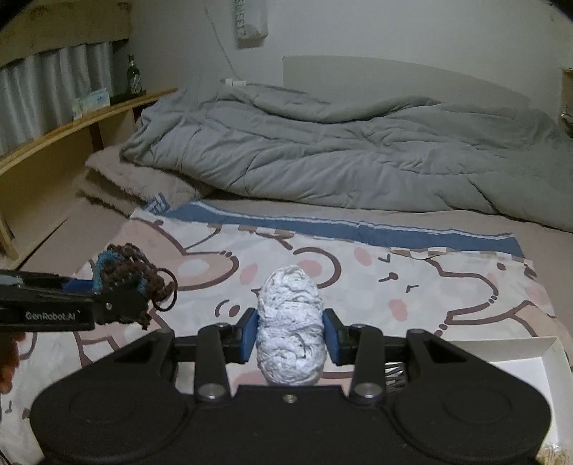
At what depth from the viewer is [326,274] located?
448 millimetres

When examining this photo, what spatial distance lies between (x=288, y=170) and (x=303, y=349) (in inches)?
23.96

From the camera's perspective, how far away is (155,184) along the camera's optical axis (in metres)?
0.659

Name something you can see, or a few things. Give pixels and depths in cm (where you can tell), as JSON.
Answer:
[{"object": "wooden shelf", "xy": [72, 136]}, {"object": "white box", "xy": [515, 361]}, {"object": "white knitted scrunchie", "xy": [290, 328], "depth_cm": 12.2}]

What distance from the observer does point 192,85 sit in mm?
842

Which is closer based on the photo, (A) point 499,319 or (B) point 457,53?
(A) point 499,319

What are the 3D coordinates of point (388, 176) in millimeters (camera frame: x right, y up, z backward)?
(244, 186, -636)

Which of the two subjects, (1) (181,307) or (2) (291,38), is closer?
(1) (181,307)

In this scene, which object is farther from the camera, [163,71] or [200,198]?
[163,71]

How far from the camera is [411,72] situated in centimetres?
83.5

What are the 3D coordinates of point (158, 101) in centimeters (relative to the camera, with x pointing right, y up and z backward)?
(-48.3, 52.9, -76.5)

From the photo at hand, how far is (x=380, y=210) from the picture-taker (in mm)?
642

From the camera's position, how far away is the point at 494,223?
1.837 ft

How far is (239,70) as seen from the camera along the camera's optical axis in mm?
996

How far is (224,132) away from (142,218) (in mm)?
341

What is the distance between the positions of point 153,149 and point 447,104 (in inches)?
39.48

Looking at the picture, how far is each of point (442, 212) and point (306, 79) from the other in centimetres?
79.0

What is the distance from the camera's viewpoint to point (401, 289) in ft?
1.356
